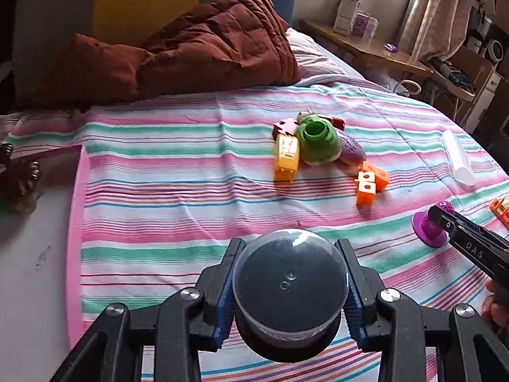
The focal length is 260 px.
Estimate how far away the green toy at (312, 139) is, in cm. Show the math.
Actual size ≈ 4.6 cm
Edges: (299, 142), (336, 134)
Size in pixels = sqrt((336 - 299)^2 + (142 - 134)^2) = 38 px
Distance = focal length * actual size / size in pixels = 260 * 4.6 / 38 = 31.5 cm
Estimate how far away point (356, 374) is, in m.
0.145
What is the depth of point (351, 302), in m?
0.078
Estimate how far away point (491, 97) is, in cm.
171.2
